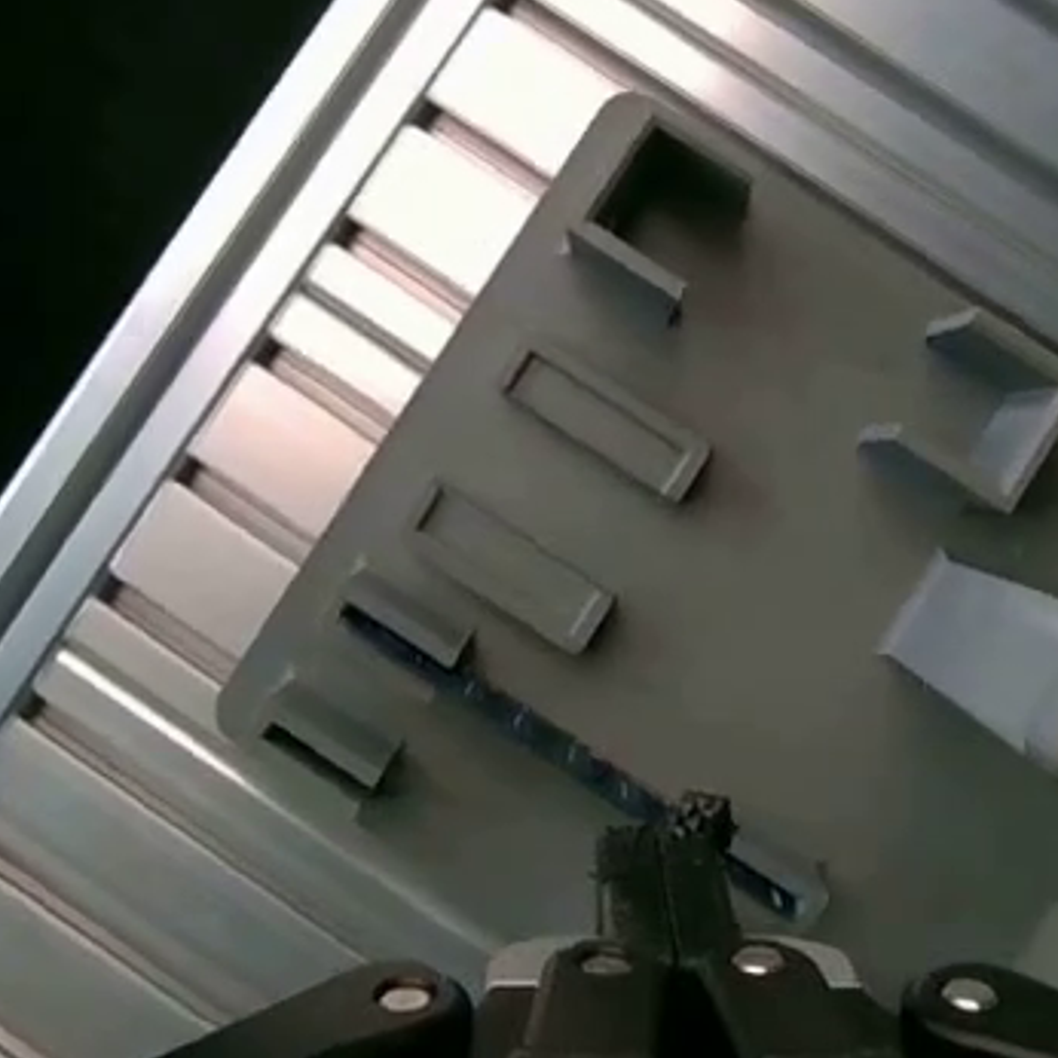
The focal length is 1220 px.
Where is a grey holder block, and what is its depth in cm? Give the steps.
Pixel: (457, 536)
Opposite edges: (420, 511), (595, 629)
Apparent size = sqrt((595 - 420)^2 + (629 - 511)^2) = 211 px
True size ≈ 5.5 cm
Depth = focal length * true size / apparent size = 1220 * 5.5 / 211 = 31.8 cm
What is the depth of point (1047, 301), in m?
0.33
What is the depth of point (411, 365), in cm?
33.8
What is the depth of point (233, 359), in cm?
33.7
